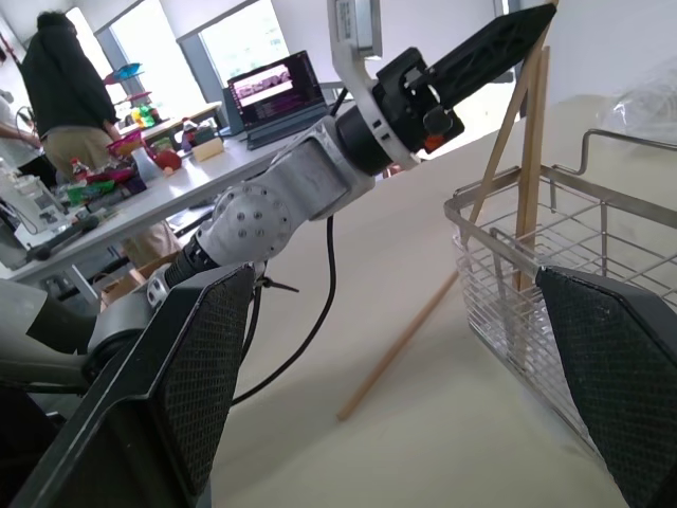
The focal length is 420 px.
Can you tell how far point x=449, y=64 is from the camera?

around 25.6 cm

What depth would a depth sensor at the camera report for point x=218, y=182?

around 115.7 cm

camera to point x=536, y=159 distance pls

around 30.5 cm

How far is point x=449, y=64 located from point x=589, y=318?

around 21.9 cm

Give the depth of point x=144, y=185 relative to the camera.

around 129.2 cm

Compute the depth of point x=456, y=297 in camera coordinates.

around 44.5 cm

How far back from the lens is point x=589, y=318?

around 8.1 cm

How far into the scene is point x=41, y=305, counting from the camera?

around 35.4 cm

